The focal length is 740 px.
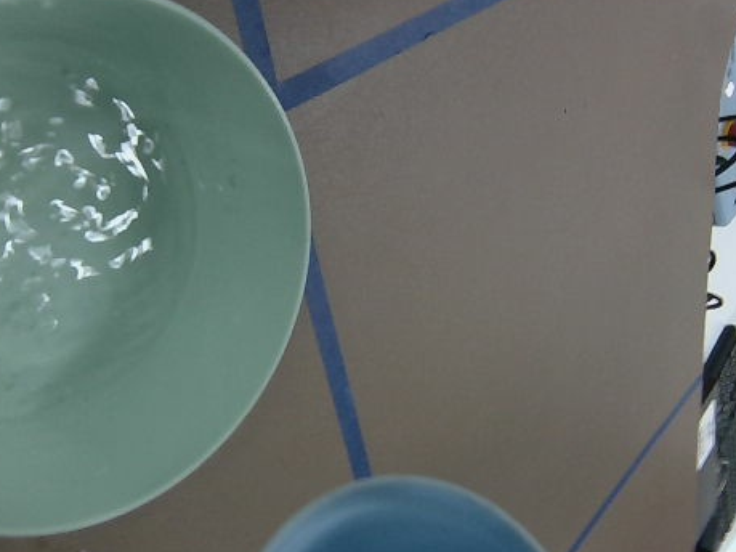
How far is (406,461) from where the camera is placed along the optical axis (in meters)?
0.322

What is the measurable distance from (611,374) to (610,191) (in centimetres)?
11.9

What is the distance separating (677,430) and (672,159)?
23.1cm

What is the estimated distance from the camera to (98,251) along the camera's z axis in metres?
0.216

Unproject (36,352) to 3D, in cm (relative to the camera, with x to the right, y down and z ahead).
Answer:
(-9.5, 2.2, 20.7)

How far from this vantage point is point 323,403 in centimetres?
28.6

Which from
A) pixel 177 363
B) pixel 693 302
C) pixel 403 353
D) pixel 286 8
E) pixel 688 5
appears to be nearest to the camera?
pixel 177 363

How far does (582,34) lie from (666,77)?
96 millimetres

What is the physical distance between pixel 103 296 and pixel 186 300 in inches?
1.02

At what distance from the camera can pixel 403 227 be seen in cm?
30.2

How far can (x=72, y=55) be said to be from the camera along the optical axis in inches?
7.85

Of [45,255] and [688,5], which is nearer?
[45,255]

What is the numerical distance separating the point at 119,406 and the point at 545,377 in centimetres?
24.9

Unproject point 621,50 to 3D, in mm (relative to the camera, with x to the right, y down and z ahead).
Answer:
(137, -122, 408)

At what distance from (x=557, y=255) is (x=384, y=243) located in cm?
12.9

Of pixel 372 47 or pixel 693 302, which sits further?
pixel 693 302

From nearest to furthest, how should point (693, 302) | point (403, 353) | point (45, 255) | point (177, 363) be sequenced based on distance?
point (45, 255), point (177, 363), point (403, 353), point (693, 302)

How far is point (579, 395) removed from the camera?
435 mm

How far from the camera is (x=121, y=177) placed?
216mm

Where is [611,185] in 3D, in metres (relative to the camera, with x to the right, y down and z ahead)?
(0.135, -0.050, 0.417)

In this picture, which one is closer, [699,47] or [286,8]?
[286,8]

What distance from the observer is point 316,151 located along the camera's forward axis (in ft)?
0.877

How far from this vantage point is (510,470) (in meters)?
0.388
